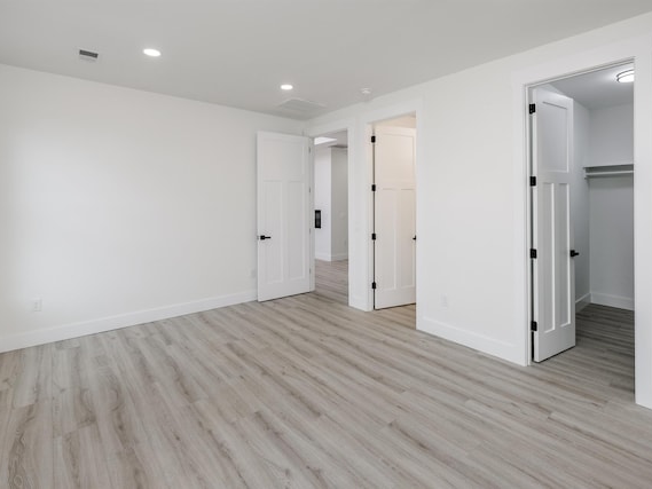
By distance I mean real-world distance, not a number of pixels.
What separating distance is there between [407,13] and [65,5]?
228cm

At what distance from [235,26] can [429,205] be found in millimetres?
2488

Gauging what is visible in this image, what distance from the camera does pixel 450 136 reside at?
12.2ft

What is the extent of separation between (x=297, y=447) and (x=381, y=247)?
3094 millimetres

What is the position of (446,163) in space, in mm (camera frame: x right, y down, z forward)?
(1226, -831, 3786)

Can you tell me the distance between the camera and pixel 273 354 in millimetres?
3442

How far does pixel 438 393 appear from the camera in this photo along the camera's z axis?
273 centimetres

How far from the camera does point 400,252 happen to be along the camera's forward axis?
504 cm

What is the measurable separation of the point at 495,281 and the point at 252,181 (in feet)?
11.2

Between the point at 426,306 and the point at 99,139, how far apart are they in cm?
397

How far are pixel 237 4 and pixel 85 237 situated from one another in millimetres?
2891

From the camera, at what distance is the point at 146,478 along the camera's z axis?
1.85 m

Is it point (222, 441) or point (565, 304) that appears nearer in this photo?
point (222, 441)

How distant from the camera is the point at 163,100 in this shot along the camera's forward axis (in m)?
4.32

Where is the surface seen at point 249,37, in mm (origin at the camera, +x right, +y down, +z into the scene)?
(-601, -1618, 2861)

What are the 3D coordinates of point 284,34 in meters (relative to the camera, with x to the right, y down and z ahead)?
(-0.32, -1.61, 2.83)

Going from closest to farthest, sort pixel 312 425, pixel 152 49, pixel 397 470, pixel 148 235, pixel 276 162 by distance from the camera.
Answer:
pixel 397 470, pixel 312 425, pixel 152 49, pixel 148 235, pixel 276 162

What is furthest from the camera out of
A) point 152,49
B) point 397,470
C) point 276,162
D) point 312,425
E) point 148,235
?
point 276,162

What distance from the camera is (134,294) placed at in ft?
14.0

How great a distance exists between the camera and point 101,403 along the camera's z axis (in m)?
2.56

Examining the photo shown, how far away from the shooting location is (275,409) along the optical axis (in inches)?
98.6

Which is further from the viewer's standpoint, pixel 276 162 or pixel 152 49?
pixel 276 162

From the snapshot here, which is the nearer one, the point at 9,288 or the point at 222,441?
the point at 222,441
